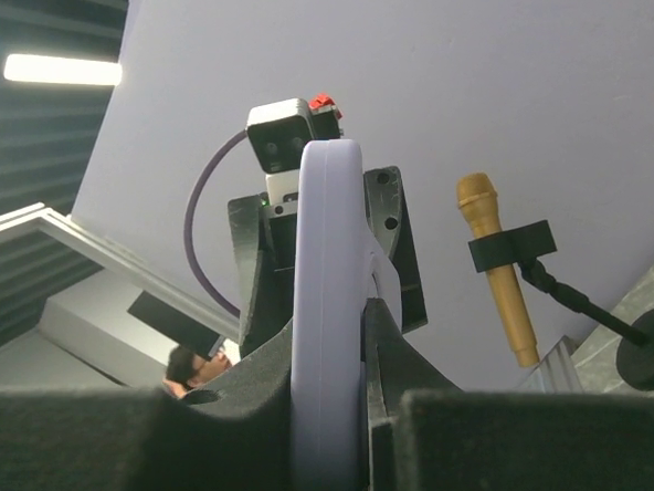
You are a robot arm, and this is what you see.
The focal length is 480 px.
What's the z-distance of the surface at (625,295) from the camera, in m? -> Estimated at 0.672 meters.
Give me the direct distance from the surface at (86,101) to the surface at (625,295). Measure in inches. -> roughly 121.6 inches
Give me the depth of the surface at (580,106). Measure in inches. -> 25.3 inches from the camera.
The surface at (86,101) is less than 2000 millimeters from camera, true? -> No
